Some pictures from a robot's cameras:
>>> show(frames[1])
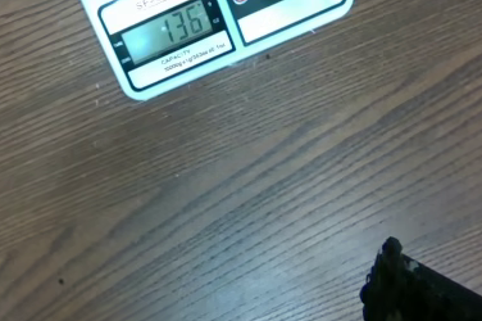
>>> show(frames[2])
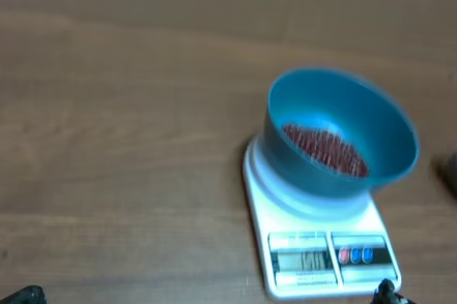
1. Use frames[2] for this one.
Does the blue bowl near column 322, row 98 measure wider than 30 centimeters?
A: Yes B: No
B
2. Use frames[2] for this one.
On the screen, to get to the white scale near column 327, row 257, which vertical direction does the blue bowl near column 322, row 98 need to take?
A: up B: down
B
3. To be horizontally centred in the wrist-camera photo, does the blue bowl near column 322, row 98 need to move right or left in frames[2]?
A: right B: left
B
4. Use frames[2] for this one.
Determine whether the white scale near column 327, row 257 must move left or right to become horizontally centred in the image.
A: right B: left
B
